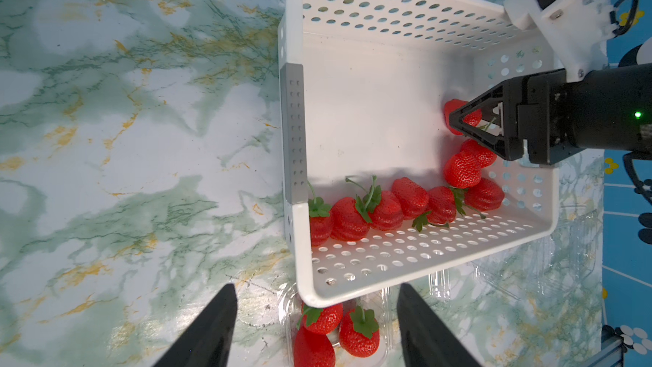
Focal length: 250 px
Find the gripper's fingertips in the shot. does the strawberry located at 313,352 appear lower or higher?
lower
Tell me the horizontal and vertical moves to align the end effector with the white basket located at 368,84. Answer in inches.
right by 2.4 and up by 1.3
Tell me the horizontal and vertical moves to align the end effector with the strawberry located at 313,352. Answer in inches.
right by 0.1 and down by 6.3
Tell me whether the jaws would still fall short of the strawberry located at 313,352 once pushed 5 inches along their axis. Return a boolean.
false
